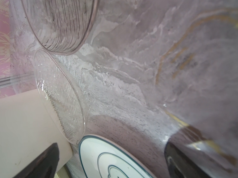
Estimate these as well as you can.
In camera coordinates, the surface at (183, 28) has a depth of 6.6 cm.
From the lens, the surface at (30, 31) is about 19.5 cm away.
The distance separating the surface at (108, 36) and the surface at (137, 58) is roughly 3.4 cm.
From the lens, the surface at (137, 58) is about 8.9 cm away.
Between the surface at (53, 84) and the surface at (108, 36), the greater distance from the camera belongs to the surface at (53, 84).
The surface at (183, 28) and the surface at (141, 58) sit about 3.1 cm from each other.
